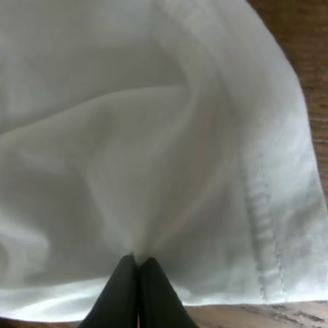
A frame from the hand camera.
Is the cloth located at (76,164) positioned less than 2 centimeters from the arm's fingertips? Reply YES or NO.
NO.

